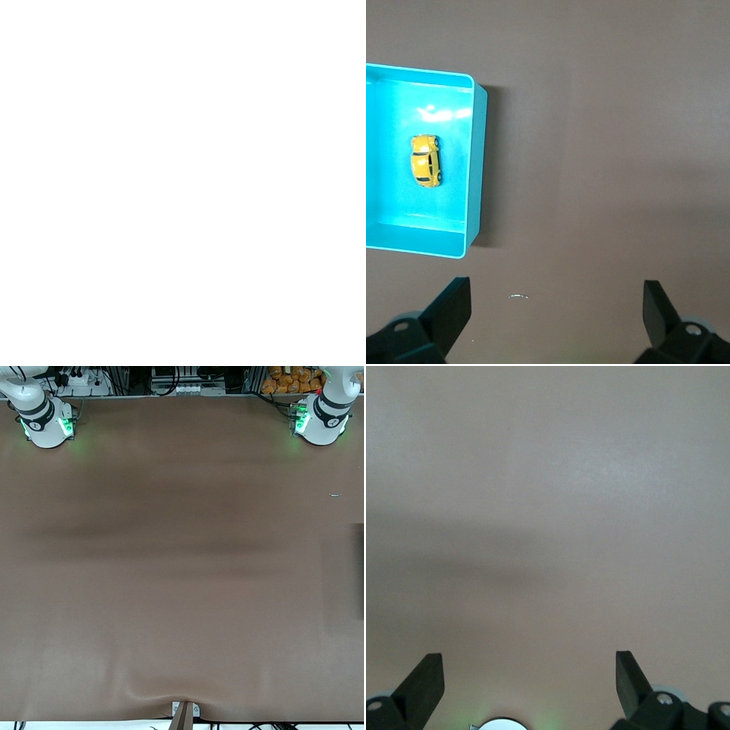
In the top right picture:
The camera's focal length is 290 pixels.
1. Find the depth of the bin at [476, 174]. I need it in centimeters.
55.7 centimeters, roughly.
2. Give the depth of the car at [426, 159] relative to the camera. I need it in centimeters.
It's roughly 56.8 centimeters from the lens.
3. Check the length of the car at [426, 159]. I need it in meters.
Roughly 0.103 meters at its longest.
